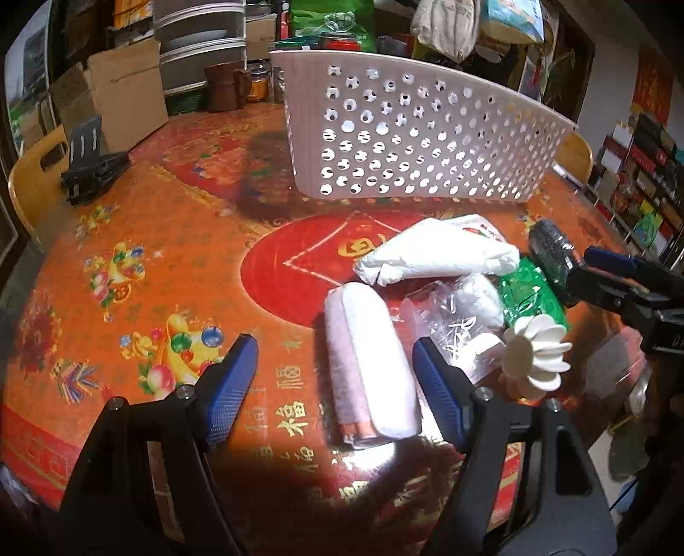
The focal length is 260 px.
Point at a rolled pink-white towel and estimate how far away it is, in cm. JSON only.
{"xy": [368, 368], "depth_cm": 9.8}
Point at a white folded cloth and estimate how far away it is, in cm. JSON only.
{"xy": [436, 257], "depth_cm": 14.3}
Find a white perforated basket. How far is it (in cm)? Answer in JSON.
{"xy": [411, 141], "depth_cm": 16.4}
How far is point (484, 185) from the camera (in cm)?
21.1
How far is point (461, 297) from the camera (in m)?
0.13
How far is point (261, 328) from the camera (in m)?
0.14
